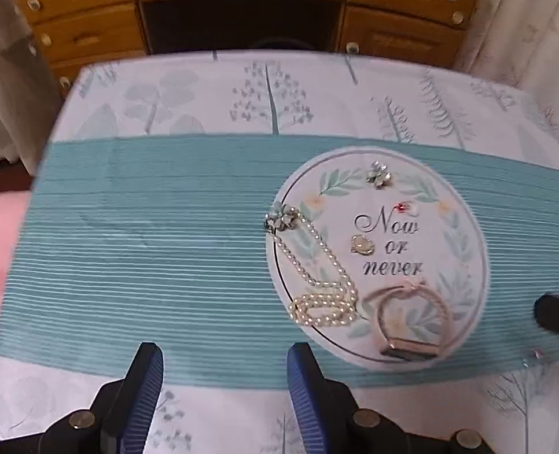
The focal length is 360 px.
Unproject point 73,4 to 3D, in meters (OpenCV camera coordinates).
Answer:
(-0.498, -0.595, 0.675)

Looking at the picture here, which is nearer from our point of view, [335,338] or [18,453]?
[18,453]

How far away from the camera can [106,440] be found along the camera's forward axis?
63mm

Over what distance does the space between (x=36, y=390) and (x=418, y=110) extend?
475 mm

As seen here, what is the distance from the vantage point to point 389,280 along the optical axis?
0.278m

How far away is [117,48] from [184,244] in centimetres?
83.6

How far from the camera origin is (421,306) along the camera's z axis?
0.881 feet

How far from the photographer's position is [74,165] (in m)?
0.315

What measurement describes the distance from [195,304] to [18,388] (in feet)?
0.552

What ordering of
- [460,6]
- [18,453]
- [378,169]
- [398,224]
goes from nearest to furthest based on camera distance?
[18,453]
[398,224]
[378,169]
[460,6]

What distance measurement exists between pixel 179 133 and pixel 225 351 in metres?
0.218

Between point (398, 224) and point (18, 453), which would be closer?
point (18, 453)

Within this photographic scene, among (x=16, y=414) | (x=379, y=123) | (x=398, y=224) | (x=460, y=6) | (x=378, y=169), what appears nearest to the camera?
(x=16, y=414)

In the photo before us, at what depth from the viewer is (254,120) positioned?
35.3 cm

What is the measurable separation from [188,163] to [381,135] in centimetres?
19.9

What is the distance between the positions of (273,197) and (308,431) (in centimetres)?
23.7

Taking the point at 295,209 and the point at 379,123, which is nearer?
the point at 295,209

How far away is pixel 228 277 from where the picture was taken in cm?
27.0

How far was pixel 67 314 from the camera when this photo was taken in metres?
0.243

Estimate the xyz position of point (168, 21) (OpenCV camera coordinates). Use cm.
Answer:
(-26.3, -53.8, 77.8)

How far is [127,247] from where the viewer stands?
10.89 inches

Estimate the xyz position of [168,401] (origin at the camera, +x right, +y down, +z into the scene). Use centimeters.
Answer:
(-7.6, 12.3, 22.0)

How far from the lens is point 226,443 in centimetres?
21.0
